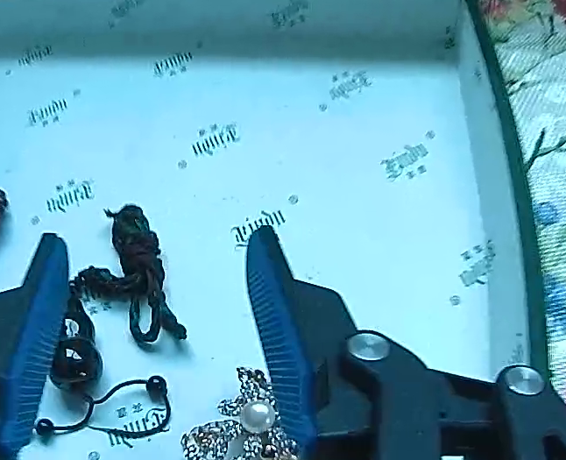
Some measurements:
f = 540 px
Does the camera see pixel (92, 379) from a shorter distance than pixel (487, 92)? (Y/N) Y
Pixel (314, 105) — depth? [centimetres] Round it. Say it as you would aloud. twenty-one centimetres
Now determine: pixel (460, 384) or pixel (541, 6), which is farther from the camera? pixel (541, 6)
Give me the direct distance from pixel (460, 384) to pixel (541, 6). [centimetres] Round it. Say it as you would aloud. twenty-six centimetres
Camera distance of pixel (520, 295)? [centimetres] Round it. Say it as you would aloud. fourteen centimetres
